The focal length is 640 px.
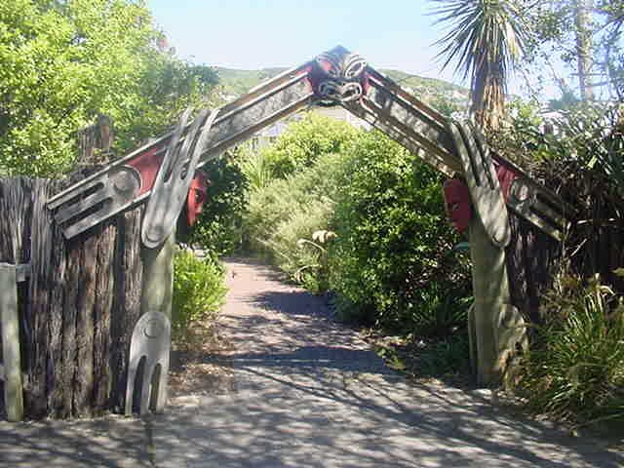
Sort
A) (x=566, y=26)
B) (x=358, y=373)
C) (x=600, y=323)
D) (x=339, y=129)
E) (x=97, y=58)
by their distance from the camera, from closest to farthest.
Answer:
(x=600, y=323), (x=358, y=373), (x=566, y=26), (x=97, y=58), (x=339, y=129)

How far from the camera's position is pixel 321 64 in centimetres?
553

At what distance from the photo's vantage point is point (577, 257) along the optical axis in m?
6.14

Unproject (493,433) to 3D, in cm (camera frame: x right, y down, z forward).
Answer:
(137, 150, 486)

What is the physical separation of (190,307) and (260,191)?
32.1ft

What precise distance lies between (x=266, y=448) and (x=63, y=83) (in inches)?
393

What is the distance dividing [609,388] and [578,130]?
2.59 metres

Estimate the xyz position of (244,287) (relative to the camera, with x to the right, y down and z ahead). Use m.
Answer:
(-1.34, 1.05, 12.75)

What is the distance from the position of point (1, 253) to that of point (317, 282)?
24.1ft

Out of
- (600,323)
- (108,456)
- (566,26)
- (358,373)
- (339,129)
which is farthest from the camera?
(339,129)

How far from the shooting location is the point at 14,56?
37.1 feet

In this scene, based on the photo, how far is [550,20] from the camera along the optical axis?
10.7 metres

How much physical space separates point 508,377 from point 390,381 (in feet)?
3.68

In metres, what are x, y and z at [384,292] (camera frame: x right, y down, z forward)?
(0.94, 0.75, 8.31)

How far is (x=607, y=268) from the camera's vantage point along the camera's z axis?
6.02m

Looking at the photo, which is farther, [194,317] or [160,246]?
[194,317]

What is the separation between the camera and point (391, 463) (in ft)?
14.0

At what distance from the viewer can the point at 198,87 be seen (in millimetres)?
10727

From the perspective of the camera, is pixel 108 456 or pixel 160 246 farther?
pixel 160 246

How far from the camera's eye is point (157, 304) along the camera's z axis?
518 cm

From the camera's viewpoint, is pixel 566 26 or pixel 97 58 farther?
pixel 97 58

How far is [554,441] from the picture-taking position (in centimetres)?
469

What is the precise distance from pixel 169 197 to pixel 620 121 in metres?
4.17
